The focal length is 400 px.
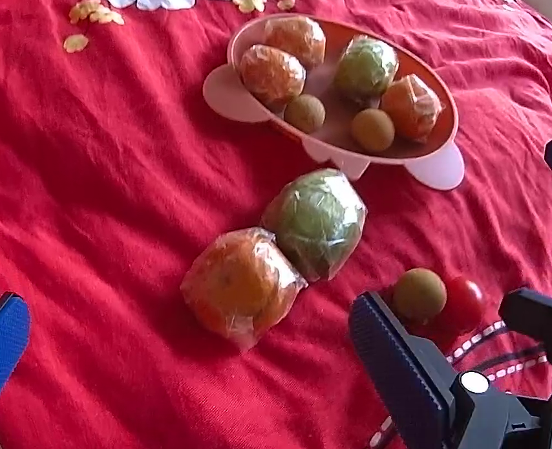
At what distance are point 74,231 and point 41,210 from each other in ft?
0.072

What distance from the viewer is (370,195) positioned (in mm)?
213

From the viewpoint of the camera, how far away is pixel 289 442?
14.3cm

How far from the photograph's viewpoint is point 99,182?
17.3 cm

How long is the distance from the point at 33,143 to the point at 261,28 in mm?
169

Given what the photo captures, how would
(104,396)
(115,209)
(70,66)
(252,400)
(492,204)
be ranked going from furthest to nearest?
(492,204) > (70,66) > (115,209) > (252,400) > (104,396)

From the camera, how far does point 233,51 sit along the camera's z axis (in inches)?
9.02

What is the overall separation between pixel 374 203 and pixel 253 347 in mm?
100

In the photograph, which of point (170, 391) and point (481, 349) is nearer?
point (170, 391)

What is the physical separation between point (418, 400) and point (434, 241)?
0.142 metres

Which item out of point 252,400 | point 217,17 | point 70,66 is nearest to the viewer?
point 252,400

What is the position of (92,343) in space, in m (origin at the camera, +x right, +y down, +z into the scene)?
(-0.067, 0.046, 0.134)

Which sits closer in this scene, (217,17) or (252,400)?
(252,400)

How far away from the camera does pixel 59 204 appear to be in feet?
0.554

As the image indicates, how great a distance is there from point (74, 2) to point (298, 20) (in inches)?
6.62

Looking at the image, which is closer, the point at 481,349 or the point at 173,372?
the point at 173,372

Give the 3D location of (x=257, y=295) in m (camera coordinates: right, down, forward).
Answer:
(-0.006, 0.026, 0.146)

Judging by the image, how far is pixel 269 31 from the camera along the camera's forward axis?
239mm

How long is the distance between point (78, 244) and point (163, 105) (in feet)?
0.282

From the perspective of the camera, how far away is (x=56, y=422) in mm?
111

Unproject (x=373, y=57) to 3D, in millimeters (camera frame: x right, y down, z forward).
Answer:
(66, -102, 232)

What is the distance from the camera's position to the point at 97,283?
0.500 ft

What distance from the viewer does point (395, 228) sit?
208mm
